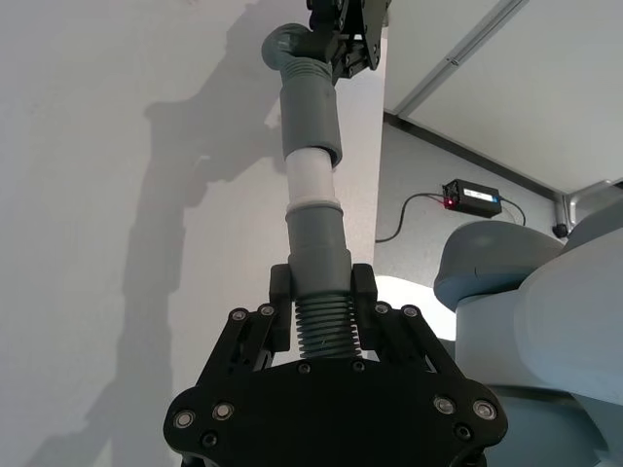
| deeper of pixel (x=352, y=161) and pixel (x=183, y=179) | pixel (x=352, y=161) |
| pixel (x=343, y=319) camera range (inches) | 6.6 |
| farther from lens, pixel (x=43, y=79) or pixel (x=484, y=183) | pixel (x=484, y=183) |
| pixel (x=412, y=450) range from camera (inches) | 4.1 |
